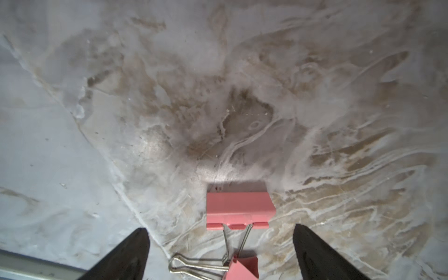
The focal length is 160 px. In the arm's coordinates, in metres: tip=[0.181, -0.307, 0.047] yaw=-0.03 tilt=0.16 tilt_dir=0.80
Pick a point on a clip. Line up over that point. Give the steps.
Clip: at (238, 209)
Where the gripper would land: (217, 207)
Offset right in the image ≈ 0.015 m
Offset up in the image ≈ -0.002 m
Image right, in the arm's axes = (cos(yaw), sin(yaw)) = (cos(-0.03), sin(-0.03)) = (1.000, -0.030)
Image up, in the arm's axes = (-sin(yaw), cos(yaw)) = (0.030, 1.000)
Move = offset right * image right + offset up * image up = 0.015 * (1.000, -0.030) + (-0.002) * (0.030, 1.000) = (0.015, -0.002) m
Goal = tip + move = (0.181, -0.307) + (0.015, -0.002) = (0.196, -0.309) m
Distance to move = sqrt(0.015^2 + (-0.002)^2) = 0.015 m
Lined up before moving (within 0.02 m)? 0.015 < 0.02, so yes
